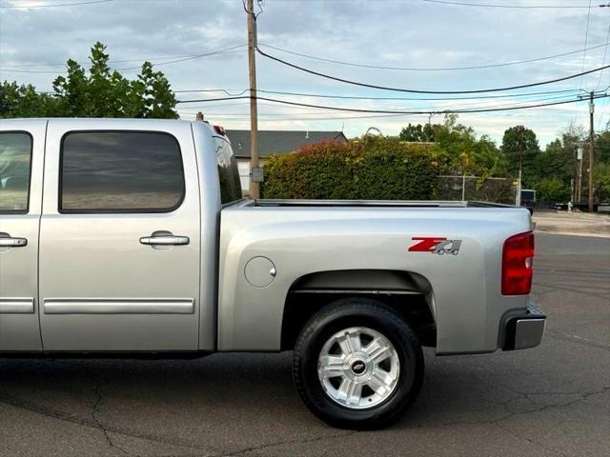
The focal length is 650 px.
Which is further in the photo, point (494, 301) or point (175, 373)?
point (175, 373)

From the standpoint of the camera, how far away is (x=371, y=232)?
4039 mm

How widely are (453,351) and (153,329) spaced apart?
6.22 ft

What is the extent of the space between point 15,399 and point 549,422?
3733mm

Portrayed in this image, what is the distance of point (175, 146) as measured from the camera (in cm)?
430

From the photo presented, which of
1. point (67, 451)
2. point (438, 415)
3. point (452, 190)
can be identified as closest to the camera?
point (67, 451)

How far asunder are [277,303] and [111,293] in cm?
104

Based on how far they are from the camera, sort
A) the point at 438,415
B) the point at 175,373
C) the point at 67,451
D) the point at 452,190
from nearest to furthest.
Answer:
the point at 67,451, the point at 438,415, the point at 175,373, the point at 452,190

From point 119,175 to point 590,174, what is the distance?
2332 inches

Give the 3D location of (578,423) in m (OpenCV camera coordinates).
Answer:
(1.83, 1.31, 4.37)

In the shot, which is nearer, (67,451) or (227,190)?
(67,451)

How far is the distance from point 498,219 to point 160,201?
2162mm

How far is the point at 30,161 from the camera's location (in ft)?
14.0

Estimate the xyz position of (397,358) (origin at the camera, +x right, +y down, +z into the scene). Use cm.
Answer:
(59, 82, 411)

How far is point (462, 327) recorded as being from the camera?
4078 mm

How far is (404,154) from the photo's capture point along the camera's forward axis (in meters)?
24.3

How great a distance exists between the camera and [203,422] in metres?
4.29

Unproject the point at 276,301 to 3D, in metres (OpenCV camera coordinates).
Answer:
(-0.18, 0.46, 4.09)

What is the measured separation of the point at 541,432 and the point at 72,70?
46.1 feet

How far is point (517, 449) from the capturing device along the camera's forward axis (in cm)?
391

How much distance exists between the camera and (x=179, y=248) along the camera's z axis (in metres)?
4.10

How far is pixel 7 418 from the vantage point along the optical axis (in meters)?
4.29
